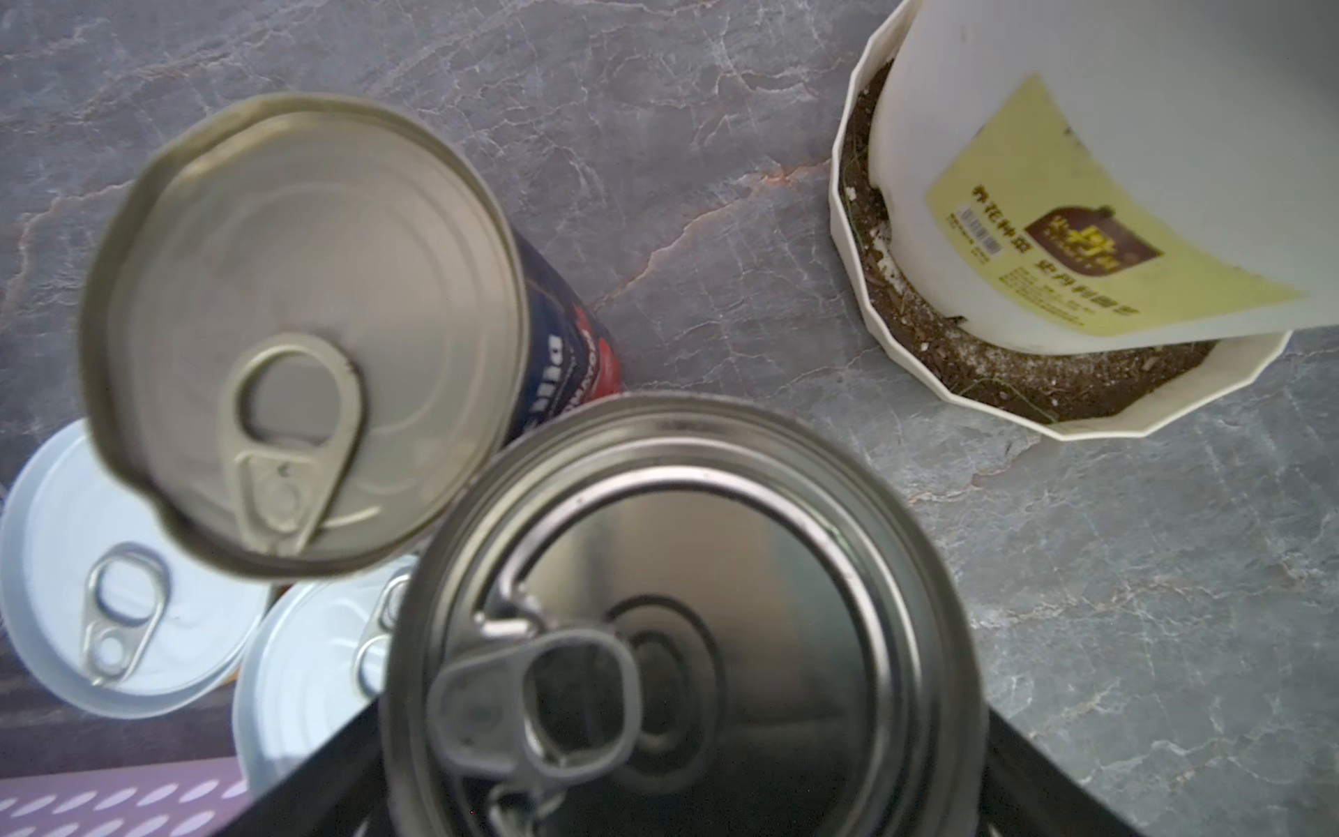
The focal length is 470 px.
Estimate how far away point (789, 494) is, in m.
0.07
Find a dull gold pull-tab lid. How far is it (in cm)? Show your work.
Pixel: (281, 480)
Opposite edges: (219, 424), (348, 461)
Size in the image = sqrt((348 - 219)^2 + (461 - 424)^2) = 134 px
Real size ≈ 2.2 cm
Depth = focal length * real size / size in the image = 470 * 2.2 / 134 = 7.7 cm
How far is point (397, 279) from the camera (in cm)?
7.6
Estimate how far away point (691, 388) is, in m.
0.18
